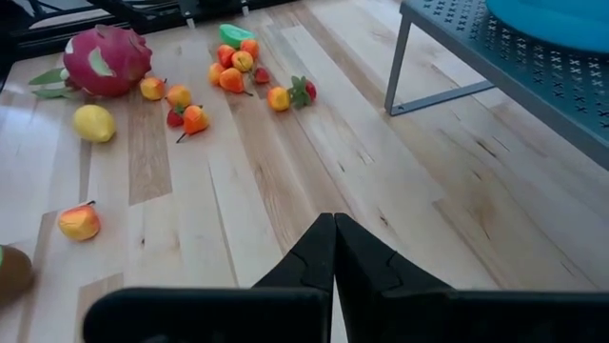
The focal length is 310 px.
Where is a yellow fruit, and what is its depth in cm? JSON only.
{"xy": [91, 120], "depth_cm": 36.6}
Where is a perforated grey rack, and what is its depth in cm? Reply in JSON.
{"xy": [553, 77], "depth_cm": 20.5}
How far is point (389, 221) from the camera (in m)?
0.295
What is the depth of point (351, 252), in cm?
7.4
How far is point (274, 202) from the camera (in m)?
0.318
